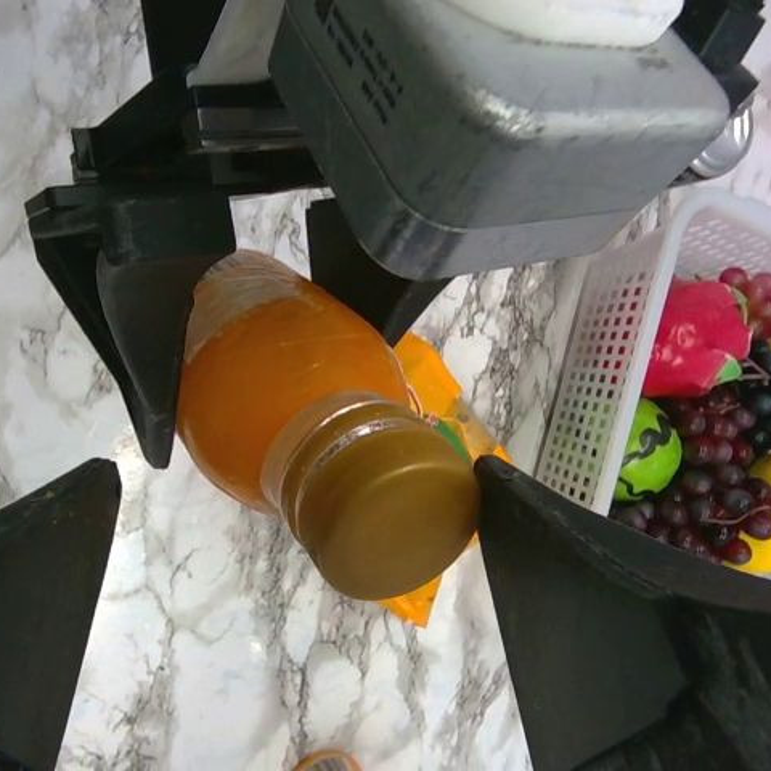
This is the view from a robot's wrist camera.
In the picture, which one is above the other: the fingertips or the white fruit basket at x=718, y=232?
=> The white fruit basket at x=718, y=232.
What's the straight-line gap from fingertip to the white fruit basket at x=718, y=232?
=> 43.1 centimeters.
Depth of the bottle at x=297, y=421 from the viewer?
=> 14.5 centimeters.
